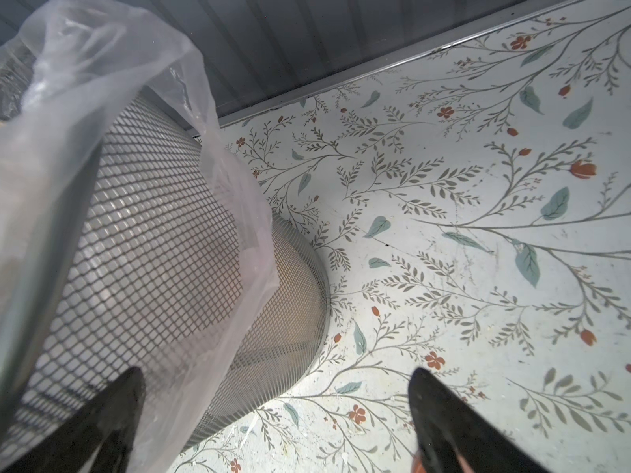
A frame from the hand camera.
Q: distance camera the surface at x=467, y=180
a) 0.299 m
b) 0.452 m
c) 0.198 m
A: a)
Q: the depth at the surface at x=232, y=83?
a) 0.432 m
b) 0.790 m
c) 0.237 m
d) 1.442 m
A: a)
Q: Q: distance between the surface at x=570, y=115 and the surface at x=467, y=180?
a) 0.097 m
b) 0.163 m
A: a)
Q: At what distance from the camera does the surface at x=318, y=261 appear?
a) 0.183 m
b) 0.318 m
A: b)
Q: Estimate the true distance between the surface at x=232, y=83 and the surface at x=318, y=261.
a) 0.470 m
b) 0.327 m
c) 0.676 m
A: b)
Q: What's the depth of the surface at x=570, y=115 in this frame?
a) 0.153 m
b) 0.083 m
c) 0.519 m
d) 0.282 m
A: d)
